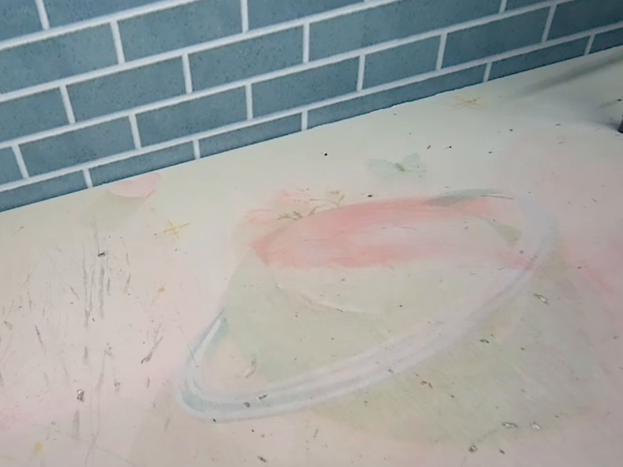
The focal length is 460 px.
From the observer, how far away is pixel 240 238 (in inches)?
13.42

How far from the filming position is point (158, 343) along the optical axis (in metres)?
0.254

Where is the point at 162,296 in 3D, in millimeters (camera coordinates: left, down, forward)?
(97, 39, 288)

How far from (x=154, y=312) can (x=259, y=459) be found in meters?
0.116

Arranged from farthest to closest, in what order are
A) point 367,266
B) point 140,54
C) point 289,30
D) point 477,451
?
1. point 289,30
2. point 140,54
3. point 367,266
4. point 477,451

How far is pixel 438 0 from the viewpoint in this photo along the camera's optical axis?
54.5 centimetres

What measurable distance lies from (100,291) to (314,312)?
0.472 ft

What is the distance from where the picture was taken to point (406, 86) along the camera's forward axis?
57.4cm

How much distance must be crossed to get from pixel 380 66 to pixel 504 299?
0.325m

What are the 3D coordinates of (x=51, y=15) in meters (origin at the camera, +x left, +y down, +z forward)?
(0.229, -0.186, 0.375)

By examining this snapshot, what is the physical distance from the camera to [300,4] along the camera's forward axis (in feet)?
1.575

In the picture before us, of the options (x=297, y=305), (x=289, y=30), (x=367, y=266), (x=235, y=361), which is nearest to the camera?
(x=235, y=361)

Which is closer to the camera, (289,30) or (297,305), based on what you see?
(297,305)

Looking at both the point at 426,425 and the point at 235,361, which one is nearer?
the point at 426,425

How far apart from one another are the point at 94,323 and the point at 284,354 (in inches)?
4.78

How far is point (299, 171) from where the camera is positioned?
42.3 cm

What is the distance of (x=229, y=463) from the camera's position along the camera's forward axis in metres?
0.198

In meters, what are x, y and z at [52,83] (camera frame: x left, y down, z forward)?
(0.244, -0.137, 0.398)

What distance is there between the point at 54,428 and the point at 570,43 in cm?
66.0

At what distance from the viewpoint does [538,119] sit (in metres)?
0.483

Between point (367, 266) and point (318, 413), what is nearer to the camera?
point (318, 413)

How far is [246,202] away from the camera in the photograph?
1.258 feet

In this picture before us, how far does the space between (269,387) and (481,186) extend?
0.769ft
